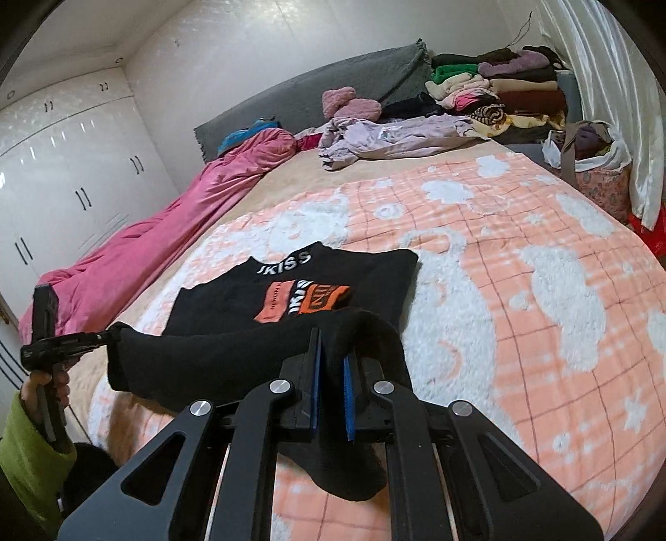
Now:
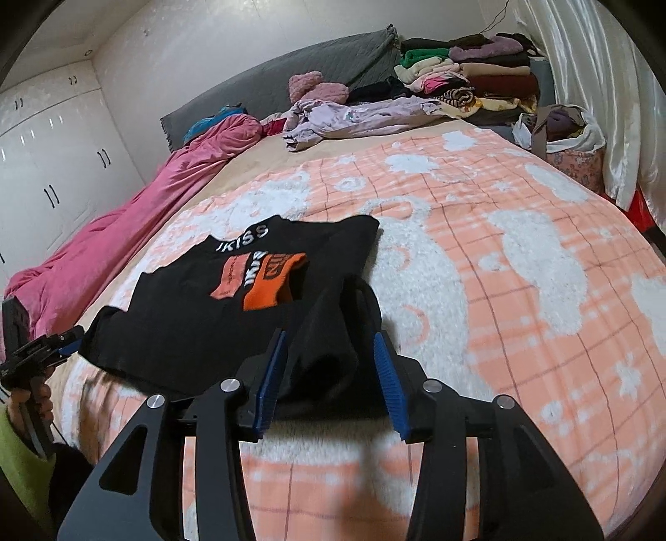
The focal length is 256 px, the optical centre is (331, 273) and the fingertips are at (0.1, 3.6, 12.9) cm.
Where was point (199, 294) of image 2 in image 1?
[242, 316]
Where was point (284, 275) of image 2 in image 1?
[329, 306]
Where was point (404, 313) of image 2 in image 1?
[440, 348]
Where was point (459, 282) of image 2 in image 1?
[490, 321]
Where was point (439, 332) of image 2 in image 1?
[469, 368]
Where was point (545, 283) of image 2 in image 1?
[567, 321]
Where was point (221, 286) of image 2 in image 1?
[265, 310]
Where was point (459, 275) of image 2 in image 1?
[490, 313]
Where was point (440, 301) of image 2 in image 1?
[472, 339]
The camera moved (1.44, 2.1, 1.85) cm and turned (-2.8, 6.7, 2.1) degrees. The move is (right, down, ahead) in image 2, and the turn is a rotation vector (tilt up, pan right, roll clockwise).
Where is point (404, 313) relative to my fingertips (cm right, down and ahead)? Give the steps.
In image 1: (440, 348)
Lens distortion: too large to triangulate
Estimated depth ≈ 19.8 cm
Right of the camera ≈ 5.9 cm
Down from the camera ≈ 3.2 cm
Offset = (right, down, depth) − fingertips = (5.9, 3.2, 19.8) − (0.1, 3.6, 12.9) = (5.8, -0.4, 6.9) cm
If I closed now, would that point be between the fingertips? no
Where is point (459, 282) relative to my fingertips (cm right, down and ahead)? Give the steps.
In image 1: (490, 321)
Lens distortion: too large to triangulate
Estimated depth ≈ 20.1 cm
Right of the camera ≈ 11.1 cm
Down from the camera ≈ 0.8 cm
Offset = (right, down, depth) − fingertips = (11.1, 0.8, 20.1) − (0.1, 3.6, 12.9) = (11.0, -2.8, 7.2) cm
If I closed now, would that point be between the fingertips? no
